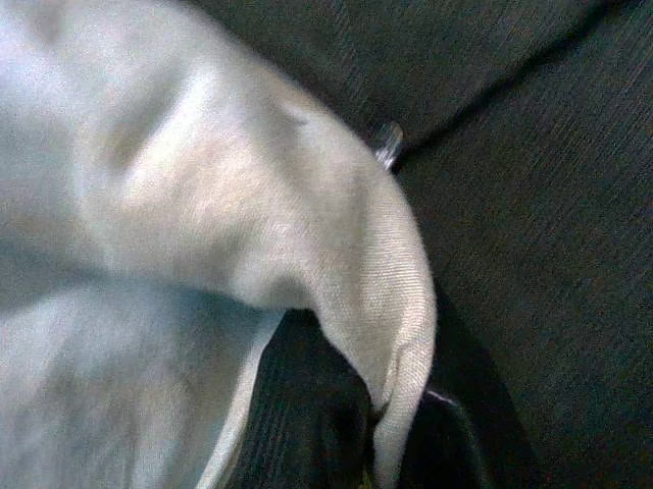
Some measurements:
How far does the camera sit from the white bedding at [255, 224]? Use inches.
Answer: approximately 2.5 inches
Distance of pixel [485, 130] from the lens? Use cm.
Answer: approximately 8.4 centimetres
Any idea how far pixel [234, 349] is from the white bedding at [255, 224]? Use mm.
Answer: approximately 30 millimetres
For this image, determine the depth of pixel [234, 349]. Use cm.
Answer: approximately 8.1 centimetres
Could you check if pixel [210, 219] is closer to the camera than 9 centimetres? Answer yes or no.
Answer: yes
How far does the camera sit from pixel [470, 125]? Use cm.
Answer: approximately 8.5 centimetres
